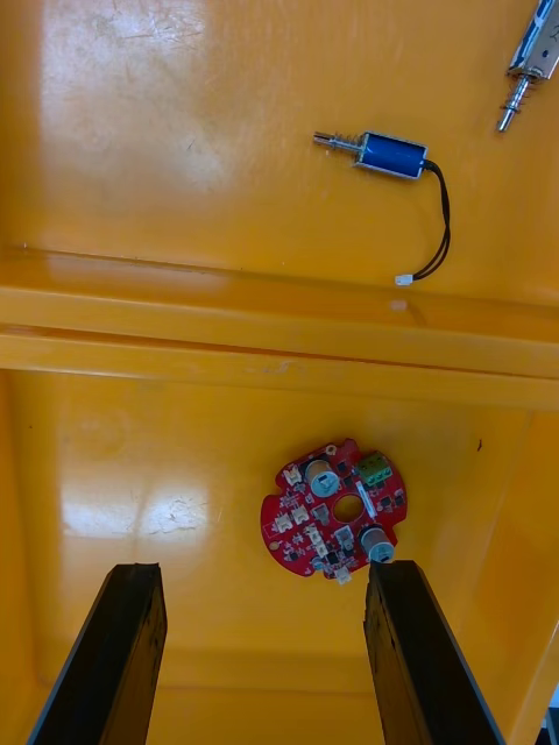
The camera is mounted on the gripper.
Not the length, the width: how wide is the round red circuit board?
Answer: About 9.1 centimetres.
